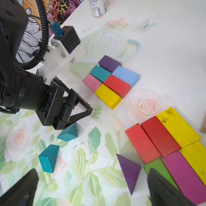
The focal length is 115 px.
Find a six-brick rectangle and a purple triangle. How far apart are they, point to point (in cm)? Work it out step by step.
Six-brick rectangle: pixel (110, 81), depth ≈ 27.9 cm
Purple triangle: pixel (129, 169), depth ≈ 17.9 cm
Gap across the image ≈ 15.0 cm
Depth gap = 27.9 − 17.9 = 10.0 cm
Distance = √(gap across the image² + depth gap²) = √(15.0² + 10.0²) = 18.0 cm
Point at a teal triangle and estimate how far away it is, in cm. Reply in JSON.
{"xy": [68, 132], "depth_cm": 25.2}
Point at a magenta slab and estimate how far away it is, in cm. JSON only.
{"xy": [185, 176], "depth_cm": 16.1}
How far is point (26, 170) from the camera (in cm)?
29.3
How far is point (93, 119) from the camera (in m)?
0.273
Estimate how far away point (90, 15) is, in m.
0.469
